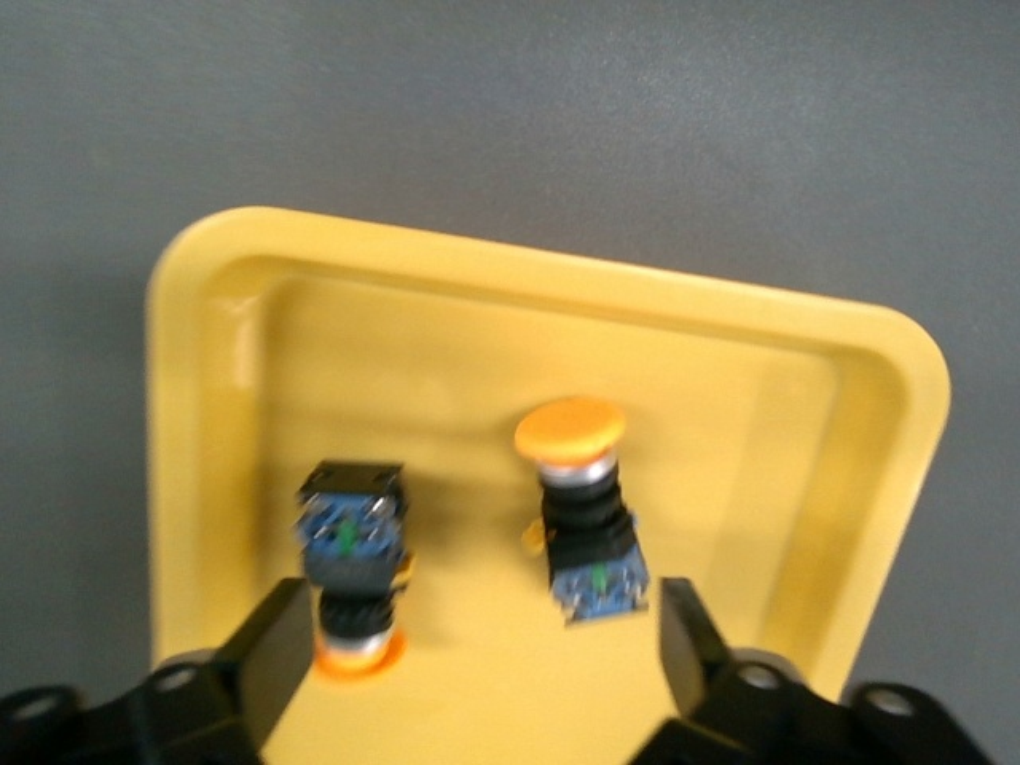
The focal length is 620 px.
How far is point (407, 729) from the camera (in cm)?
28.1
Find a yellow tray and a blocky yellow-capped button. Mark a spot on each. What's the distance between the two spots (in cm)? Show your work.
Yellow tray: at (313, 338), depth ~ 22.5 cm
Blocky yellow-capped button: at (568, 431), depth ~ 21.2 cm
Difference in the image plane ~ 9.8 cm
Depth difference = 22.5 - 21.2 = 1.3 cm
Straight-line distance = sqrt(difference in the image plane**2 + depth difference**2) = sqrt(9.8**2 + 1.3**2) = 9.9 cm
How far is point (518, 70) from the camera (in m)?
0.203
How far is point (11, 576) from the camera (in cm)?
25.4
